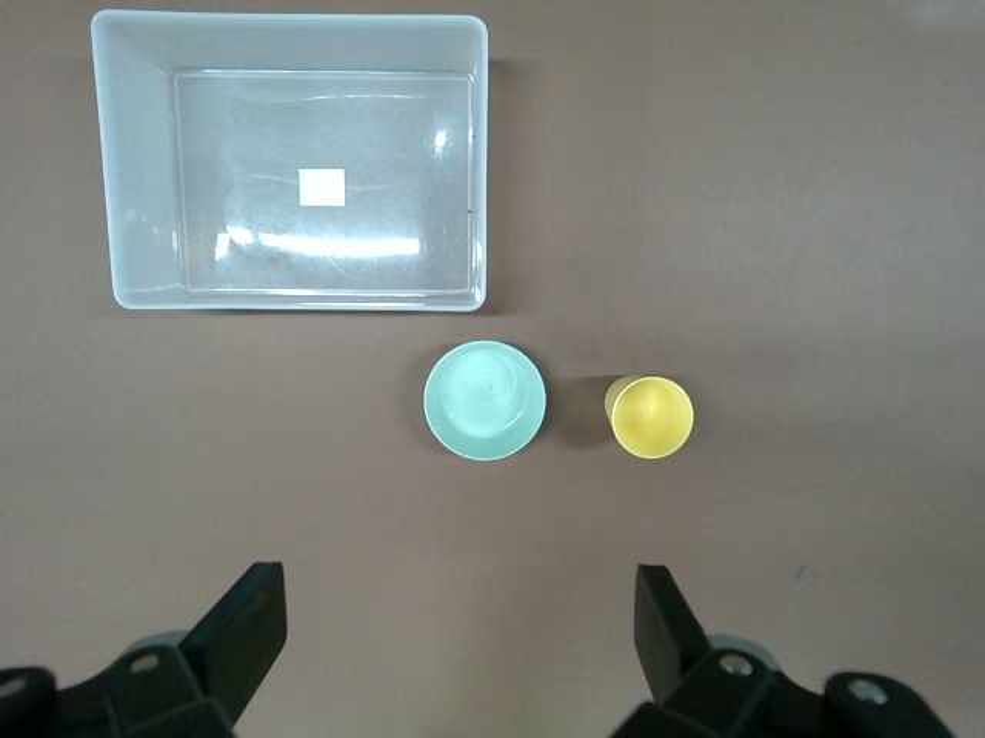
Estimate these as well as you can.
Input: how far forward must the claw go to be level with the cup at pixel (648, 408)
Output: 41.2 cm
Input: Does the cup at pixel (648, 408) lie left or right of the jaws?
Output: Right
